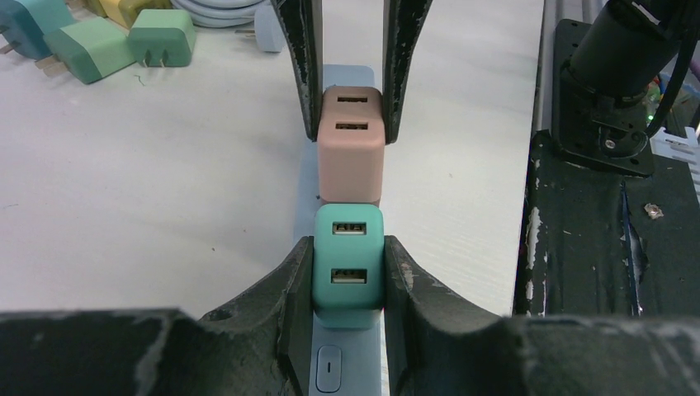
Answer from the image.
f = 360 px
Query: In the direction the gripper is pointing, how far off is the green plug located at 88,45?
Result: 17.5 centimetres ahead.
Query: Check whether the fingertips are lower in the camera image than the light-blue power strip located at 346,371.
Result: No.
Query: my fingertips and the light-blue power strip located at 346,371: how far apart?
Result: The fingertips are 5.0 centimetres from the light-blue power strip located at 346,371.
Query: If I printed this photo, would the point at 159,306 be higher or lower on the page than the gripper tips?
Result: In the photo, the point at 159,306 appears lower than the gripper tips.
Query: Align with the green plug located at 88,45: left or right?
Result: From what I can see, left.
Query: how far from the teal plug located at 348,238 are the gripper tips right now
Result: About 2.2 centimetres.
